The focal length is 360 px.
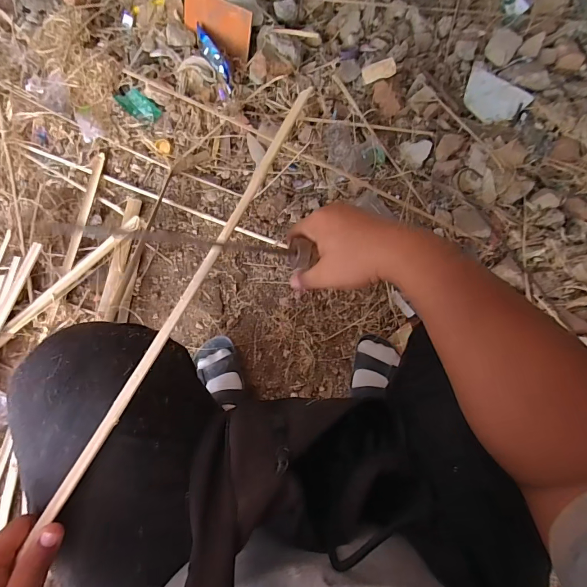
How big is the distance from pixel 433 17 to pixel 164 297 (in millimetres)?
1021

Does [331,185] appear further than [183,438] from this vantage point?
Yes

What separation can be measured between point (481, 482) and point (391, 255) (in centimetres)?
21.5

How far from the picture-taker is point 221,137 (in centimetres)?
90.2

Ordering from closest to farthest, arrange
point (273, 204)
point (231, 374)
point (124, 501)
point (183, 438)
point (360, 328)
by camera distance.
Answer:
point (124, 501) < point (183, 438) < point (231, 374) < point (360, 328) < point (273, 204)

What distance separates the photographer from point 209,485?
0.944 ft

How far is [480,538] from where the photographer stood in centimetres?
30.7

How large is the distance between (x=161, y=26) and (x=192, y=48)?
0.125 meters

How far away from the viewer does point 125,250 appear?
0.818 meters

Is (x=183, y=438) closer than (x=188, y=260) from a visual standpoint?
Yes

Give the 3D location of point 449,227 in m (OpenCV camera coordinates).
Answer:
(0.357, -0.152, 0.831)

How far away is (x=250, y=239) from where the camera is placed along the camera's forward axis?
2.783 ft

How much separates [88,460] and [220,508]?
0.444 feet

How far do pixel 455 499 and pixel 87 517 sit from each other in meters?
0.323

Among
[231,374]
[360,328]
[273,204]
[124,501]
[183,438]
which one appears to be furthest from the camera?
[273,204]

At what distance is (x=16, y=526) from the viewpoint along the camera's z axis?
12.01 inches

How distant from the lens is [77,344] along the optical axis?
34.8 centimetres

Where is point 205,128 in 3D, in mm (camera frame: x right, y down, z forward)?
(-219, -409, 897)

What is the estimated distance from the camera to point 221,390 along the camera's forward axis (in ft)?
2.259

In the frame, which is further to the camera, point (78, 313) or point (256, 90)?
point (256, 90)

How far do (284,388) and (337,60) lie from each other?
81.2 cm

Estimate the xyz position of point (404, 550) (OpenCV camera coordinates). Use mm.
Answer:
(93, 217, 305)

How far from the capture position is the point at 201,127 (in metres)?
0.895
